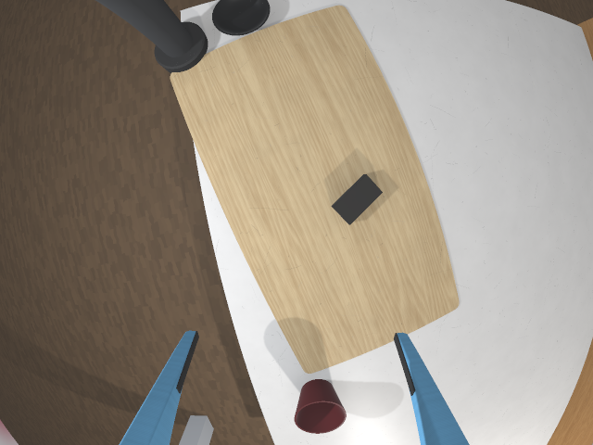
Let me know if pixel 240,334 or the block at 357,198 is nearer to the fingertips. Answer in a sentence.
Closest is the block at 357,198.
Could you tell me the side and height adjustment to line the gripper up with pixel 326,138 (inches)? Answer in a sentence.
Translate 1.7 in to the right and 1.7 in up.
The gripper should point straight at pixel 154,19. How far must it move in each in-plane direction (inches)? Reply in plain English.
6.7 in to the left and 8.6 in up in the gripper frame.
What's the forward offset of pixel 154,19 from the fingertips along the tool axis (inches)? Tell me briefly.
Around 9.2 in to go.
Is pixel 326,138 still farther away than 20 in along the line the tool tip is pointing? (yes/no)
no
